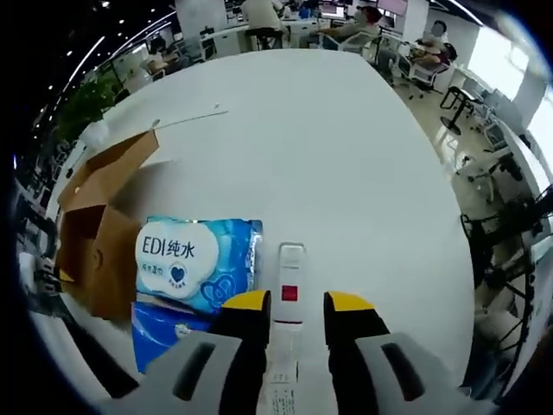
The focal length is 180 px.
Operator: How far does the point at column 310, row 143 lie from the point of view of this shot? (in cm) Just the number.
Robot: 28.6
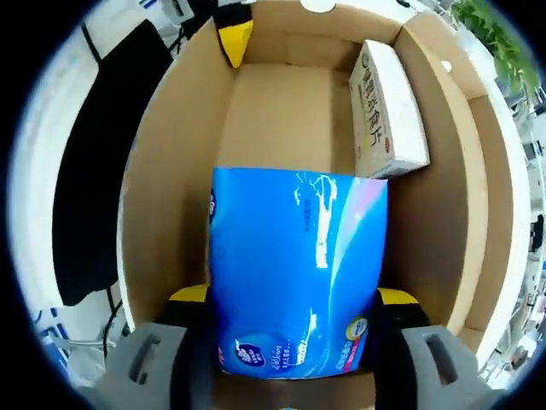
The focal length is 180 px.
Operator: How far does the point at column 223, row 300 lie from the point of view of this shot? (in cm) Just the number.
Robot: 8.1
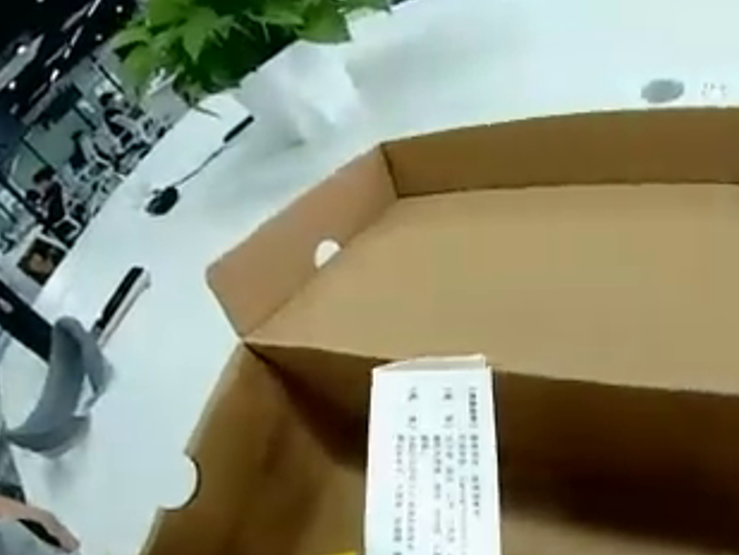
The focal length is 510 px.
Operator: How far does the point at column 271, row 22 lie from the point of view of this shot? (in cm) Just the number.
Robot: 53.6
